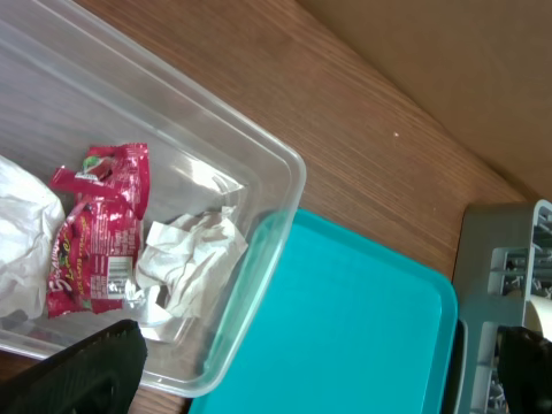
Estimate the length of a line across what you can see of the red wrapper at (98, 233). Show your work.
Real span ≈ 12.4 cm
Edge pixels: (96, 312), (101, 148)
Apparent span = √((101 − 96)² + (312 − 148)²) = 164 px
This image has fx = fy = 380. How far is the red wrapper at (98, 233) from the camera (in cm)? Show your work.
Depth = focal length × real span / apparent span = 380 × 12.4 / 164 = 28.7 cm
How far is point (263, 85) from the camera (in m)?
0.402
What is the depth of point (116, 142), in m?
0.319
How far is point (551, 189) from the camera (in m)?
0.590
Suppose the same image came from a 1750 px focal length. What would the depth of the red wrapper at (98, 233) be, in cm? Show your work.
Depth = focal length × real span / apparent span = 1750 × 12.4 / 164 = 132.3 cm
